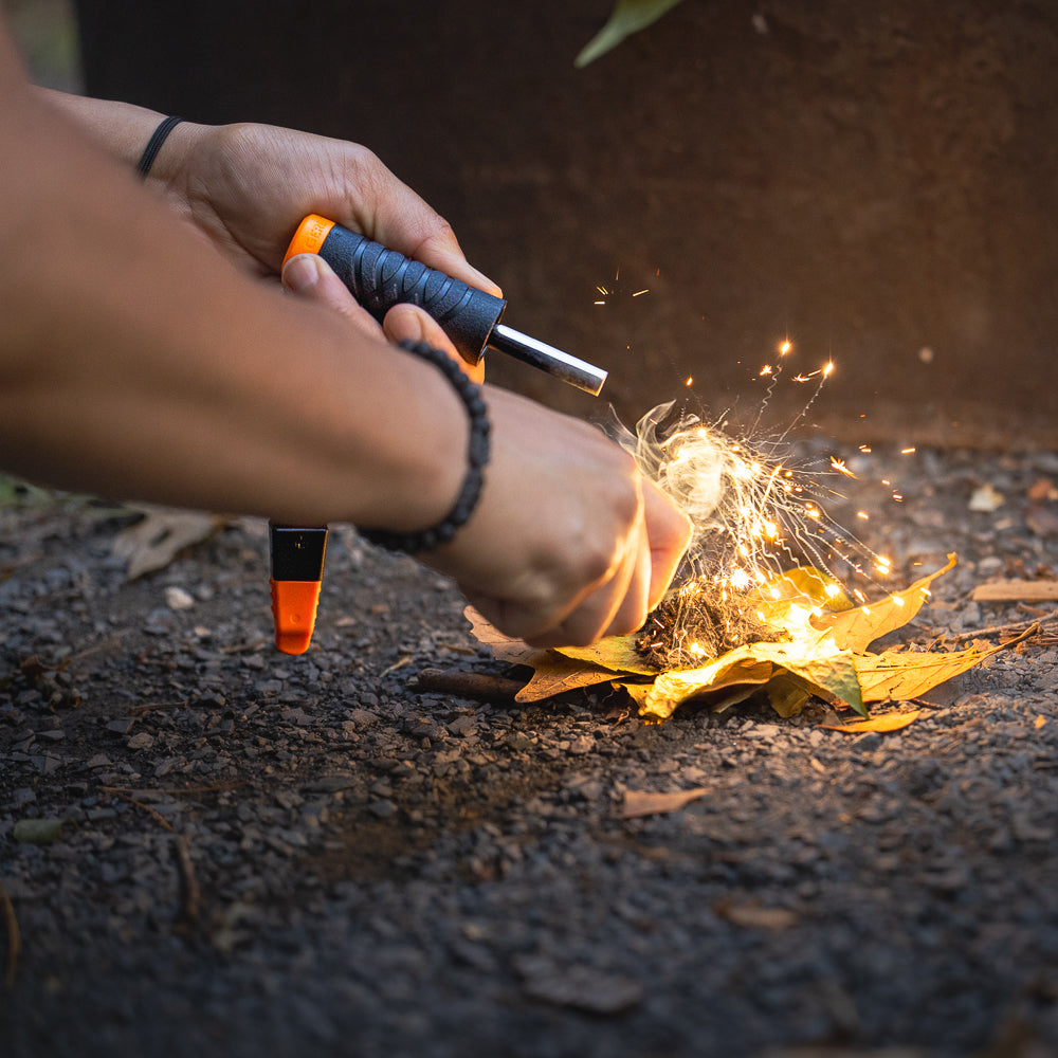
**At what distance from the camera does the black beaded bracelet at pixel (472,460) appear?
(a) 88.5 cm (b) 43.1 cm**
(b)

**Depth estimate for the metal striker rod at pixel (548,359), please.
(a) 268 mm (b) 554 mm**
(b)

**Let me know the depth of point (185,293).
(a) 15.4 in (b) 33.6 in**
(a)

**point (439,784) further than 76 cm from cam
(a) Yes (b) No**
(b)

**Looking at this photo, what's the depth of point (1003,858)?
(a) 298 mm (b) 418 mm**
(b)

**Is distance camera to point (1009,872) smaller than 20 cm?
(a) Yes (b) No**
(b)

